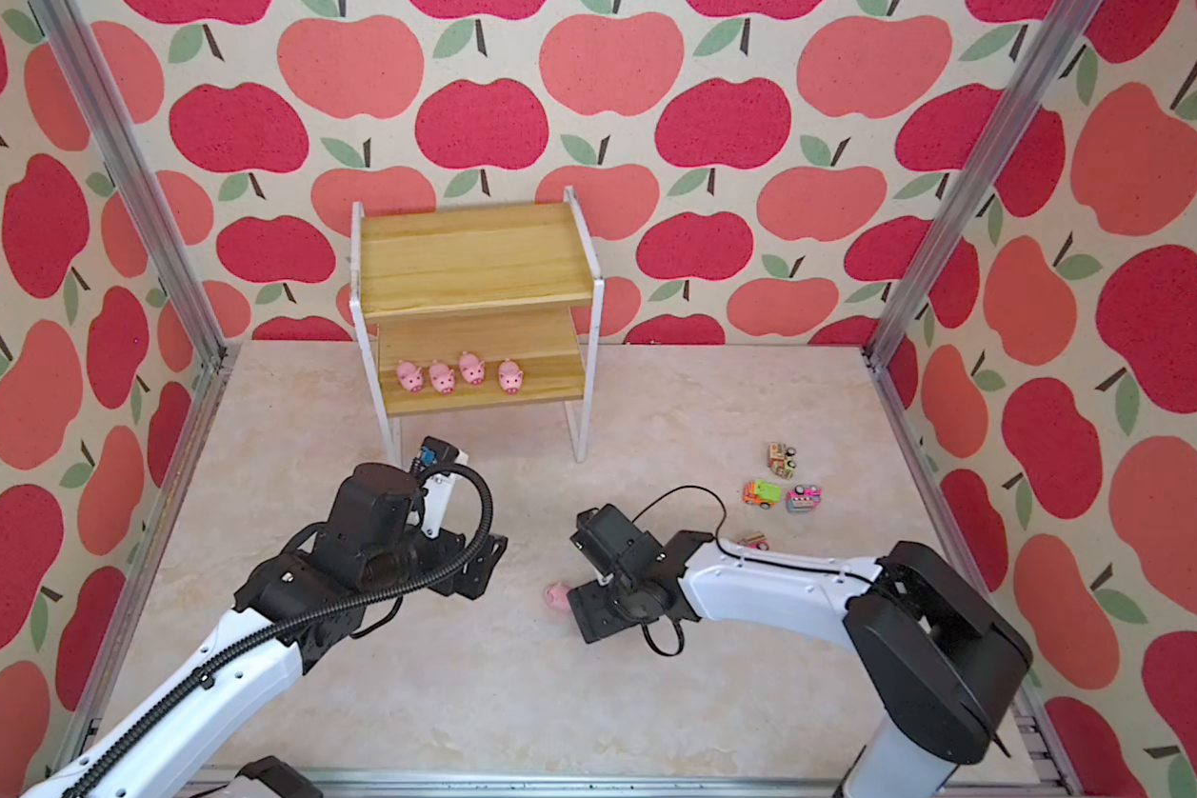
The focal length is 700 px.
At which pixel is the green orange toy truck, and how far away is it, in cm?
(763, 495), 101.4 cm
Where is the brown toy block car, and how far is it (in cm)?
(782, 459), 105.6 cm
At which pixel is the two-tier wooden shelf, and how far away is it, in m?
(488, 306), 0.817 m
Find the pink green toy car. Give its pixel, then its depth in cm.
(801, 501), 100.8 cm
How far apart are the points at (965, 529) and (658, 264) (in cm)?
61.9
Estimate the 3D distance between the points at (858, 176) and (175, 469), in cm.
115.1
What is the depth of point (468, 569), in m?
0.692
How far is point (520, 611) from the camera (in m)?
0.926
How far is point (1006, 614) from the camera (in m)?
0.962
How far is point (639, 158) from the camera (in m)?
1.016
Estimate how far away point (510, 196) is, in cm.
105.7
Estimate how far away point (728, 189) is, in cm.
104.6
